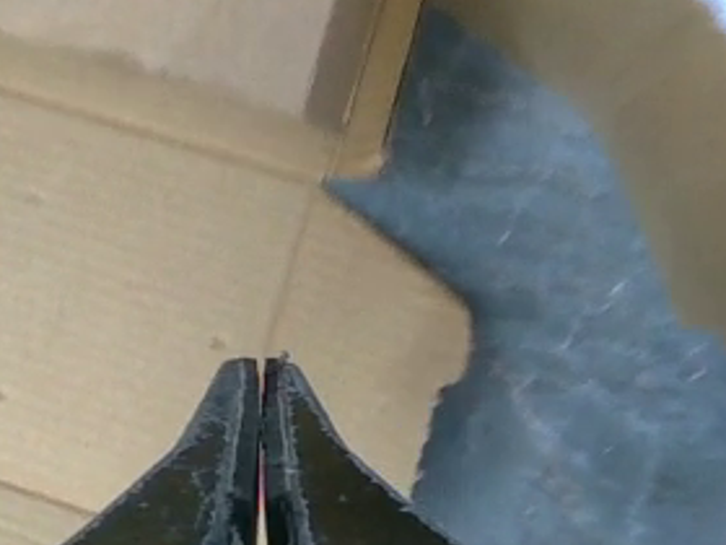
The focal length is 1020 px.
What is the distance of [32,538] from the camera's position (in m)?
0.236

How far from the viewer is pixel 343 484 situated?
0.323 ft

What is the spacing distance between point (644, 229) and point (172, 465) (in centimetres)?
15.1

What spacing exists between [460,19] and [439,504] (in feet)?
0.360

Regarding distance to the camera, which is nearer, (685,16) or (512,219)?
(685,16)

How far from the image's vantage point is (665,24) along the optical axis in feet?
0.508

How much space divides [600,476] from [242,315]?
0.292ft

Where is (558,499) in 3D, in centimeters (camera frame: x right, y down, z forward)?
(4.4, 5.2, 23.5)

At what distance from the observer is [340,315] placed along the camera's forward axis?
0.768 ft

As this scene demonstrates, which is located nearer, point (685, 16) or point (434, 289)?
point (685, 16)

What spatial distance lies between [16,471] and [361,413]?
83mm

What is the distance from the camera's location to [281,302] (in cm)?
23.4

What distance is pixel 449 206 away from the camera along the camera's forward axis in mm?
233

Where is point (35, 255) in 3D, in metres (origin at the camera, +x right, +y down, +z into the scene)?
(-0.078, -0.004, 0.234)

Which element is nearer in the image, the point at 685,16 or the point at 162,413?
the point at 685,16

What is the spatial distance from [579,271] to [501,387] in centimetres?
3.2

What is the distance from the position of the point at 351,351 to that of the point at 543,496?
5.5 cm

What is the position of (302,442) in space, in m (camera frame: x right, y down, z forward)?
(-0.007, 0.019, 0.112)

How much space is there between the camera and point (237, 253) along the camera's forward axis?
234mm

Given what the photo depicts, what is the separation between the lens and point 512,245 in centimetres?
23.3

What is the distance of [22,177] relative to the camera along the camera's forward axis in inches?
9.20
